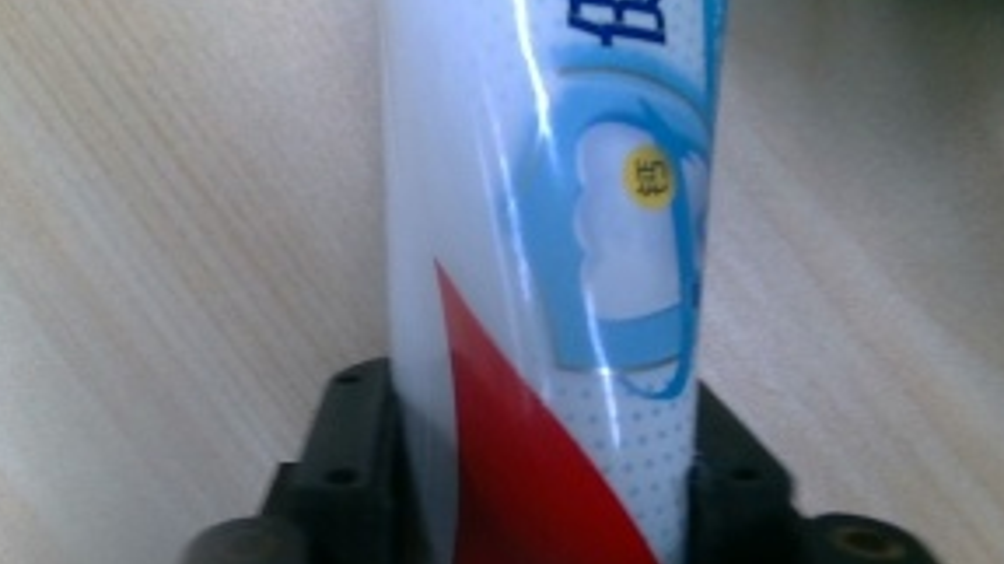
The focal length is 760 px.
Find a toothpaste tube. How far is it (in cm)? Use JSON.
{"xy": [550, 50], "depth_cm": 6.6}
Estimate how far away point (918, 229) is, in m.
0.110
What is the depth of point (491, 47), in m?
0.068
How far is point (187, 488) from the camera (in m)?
0.116
